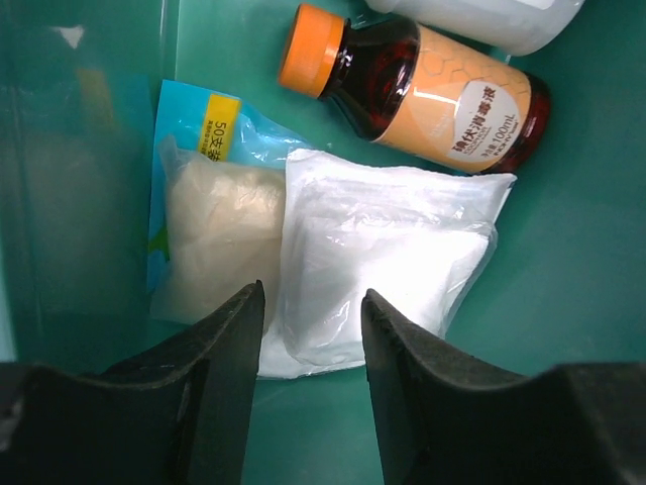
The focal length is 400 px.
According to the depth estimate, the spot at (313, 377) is 19.7 centimeters from the camera.
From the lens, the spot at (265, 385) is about 18.9 centimeters away.
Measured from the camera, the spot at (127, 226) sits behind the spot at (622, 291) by 2.0 centimeters.
